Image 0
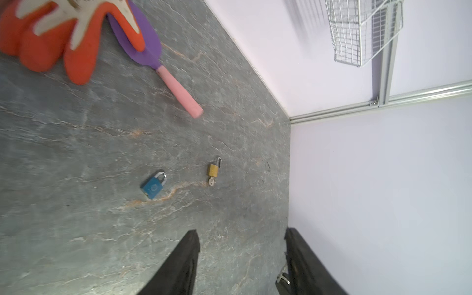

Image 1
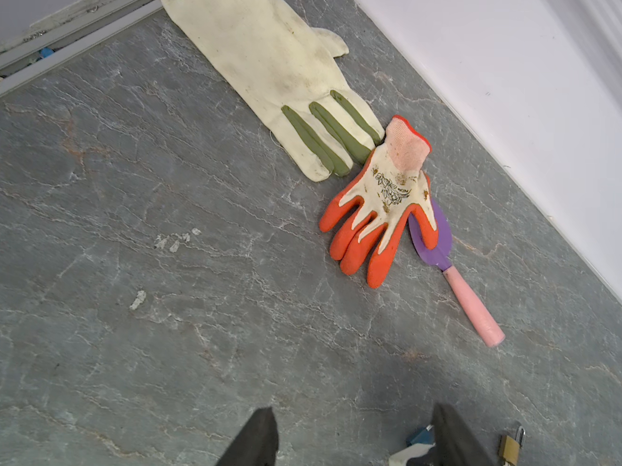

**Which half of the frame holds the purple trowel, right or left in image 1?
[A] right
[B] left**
A

